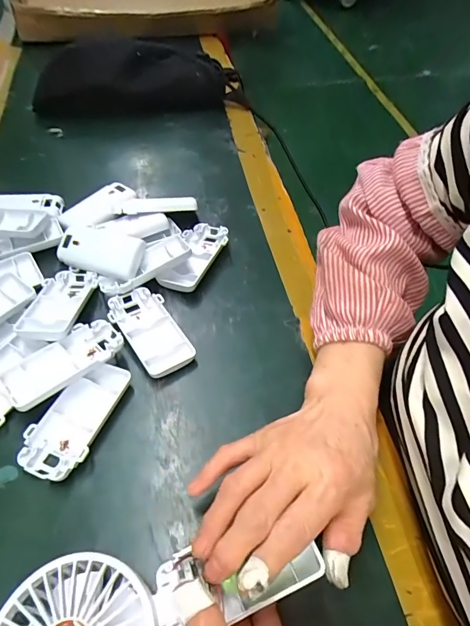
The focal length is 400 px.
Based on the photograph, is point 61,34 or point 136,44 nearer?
point 136,44

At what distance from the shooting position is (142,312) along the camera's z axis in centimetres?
38.1

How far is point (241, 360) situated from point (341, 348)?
9.5 centimetres

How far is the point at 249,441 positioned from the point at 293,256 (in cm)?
24.0

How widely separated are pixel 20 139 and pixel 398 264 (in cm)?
54.6

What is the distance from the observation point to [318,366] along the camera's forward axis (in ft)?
0.997

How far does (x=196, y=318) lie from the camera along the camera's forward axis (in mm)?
380

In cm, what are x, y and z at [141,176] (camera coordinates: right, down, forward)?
(-12.5, -18.4, 53.3)

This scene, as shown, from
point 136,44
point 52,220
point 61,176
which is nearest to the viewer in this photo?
point 52,220

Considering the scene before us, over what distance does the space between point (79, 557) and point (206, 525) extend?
7.4 centimetres

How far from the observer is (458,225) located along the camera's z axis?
0.975 feet

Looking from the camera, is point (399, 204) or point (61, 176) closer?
point (399, 204)

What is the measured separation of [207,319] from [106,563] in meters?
0.212

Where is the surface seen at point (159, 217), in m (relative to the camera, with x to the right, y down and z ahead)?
(-0.081, -0.104, 0.430)

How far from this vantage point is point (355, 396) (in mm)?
280

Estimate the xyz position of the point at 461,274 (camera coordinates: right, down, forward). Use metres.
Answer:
(0.133, -0.023, 0.233)

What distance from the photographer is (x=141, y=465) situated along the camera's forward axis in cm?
29.6

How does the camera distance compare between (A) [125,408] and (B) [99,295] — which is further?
(B) [99,295]

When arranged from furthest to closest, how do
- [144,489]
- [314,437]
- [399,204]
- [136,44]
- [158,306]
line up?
1. [136,44]
2. [158,306]
3. [399,204]
4. [144,489]
5. [314,437]

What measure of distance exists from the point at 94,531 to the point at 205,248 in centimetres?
28.2

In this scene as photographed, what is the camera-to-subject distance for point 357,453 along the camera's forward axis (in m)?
0.242

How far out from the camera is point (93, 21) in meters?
0.853

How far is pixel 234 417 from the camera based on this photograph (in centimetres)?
32.2
